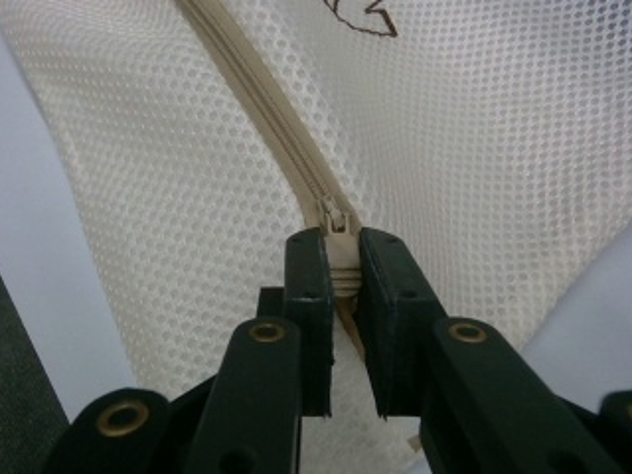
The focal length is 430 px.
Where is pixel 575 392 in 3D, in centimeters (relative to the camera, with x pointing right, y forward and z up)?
(8.4, 14.0, -5.0)

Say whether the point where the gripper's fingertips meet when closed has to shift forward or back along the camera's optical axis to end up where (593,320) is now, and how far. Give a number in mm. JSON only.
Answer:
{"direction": "forward", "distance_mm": 37}

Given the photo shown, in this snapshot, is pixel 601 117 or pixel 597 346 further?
pixel 601 117

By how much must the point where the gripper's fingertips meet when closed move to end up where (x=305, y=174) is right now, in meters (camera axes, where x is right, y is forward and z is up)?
(-0.009, 0.009, 0.024)

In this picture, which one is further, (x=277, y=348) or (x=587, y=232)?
(x=587, y=232)

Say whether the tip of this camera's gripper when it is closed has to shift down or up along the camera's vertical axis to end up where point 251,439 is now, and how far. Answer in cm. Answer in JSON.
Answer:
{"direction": "down", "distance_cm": 1.8}

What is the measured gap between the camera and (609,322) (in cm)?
14.9

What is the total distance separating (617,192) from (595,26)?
2.79 inches

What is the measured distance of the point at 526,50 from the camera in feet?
0.600

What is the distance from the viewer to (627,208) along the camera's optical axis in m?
0.161

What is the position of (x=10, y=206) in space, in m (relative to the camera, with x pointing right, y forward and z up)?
(-0.122, 0.167, 0.012)

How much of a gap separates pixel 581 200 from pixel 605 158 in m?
0.020

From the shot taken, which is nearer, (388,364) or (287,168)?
(388,364)

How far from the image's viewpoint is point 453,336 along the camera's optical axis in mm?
70

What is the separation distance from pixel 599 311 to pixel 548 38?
0.373 ft

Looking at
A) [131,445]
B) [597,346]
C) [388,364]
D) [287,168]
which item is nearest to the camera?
[131,445]

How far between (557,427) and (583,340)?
0.114 m

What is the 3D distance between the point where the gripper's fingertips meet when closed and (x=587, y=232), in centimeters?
10.5

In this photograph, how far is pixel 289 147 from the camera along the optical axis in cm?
12.4

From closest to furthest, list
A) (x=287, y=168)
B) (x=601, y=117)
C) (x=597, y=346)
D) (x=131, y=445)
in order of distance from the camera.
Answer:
(x=131, y=445) → (x=287, y=168) → (x=597, y=346) → (x=601, y=117)

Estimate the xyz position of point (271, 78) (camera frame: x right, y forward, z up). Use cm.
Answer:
(-1.4, 13.1, 4.9)

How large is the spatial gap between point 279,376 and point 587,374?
0.127 meters

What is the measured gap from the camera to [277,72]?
132 mm

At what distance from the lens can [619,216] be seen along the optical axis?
0.527 feet

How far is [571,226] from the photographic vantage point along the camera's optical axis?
0.162m

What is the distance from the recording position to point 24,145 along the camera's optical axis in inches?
6.95
